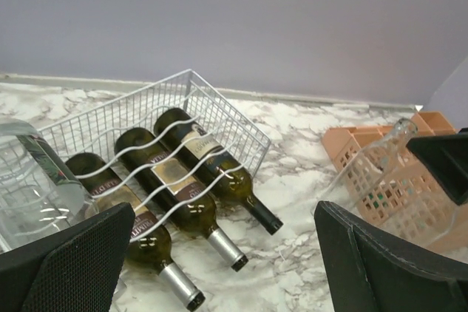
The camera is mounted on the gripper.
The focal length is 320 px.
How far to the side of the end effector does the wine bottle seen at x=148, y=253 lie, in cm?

11.7 centimetres to the left

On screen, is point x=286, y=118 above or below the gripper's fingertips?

above

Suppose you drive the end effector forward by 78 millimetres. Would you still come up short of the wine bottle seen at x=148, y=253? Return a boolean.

true

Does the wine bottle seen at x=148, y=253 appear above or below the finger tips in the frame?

below

